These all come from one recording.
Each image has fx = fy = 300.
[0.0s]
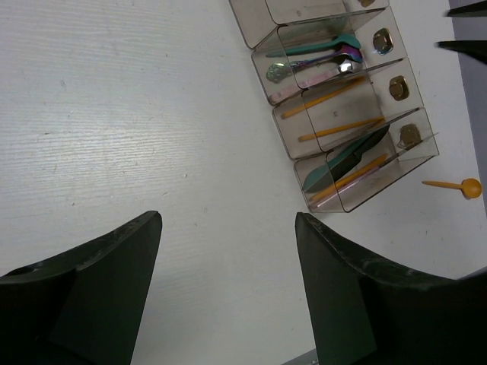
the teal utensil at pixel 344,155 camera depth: 45 centimetres
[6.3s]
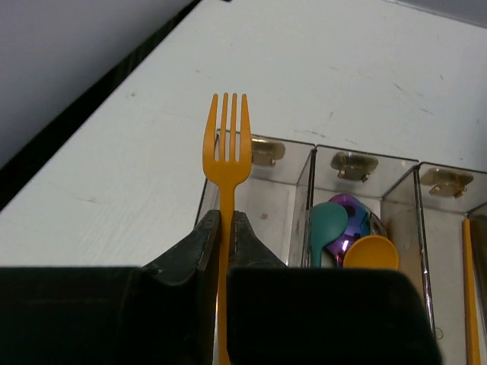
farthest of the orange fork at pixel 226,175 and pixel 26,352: the orange fork at pixel 226,175
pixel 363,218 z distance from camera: 25 centimetres
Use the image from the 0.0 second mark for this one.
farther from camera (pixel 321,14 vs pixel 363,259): pixel 321,14
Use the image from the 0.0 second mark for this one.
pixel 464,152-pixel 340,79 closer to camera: pixel 340,79
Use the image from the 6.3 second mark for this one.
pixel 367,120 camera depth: 33 centimetres
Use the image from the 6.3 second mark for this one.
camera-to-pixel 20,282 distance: 3 centimetres
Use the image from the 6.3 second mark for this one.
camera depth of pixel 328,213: 25 centimetres
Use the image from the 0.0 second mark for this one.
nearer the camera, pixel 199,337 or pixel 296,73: pixel 199,337
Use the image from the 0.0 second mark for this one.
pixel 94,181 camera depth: 29 centimetres
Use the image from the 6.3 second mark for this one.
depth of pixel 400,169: 24 centimetres
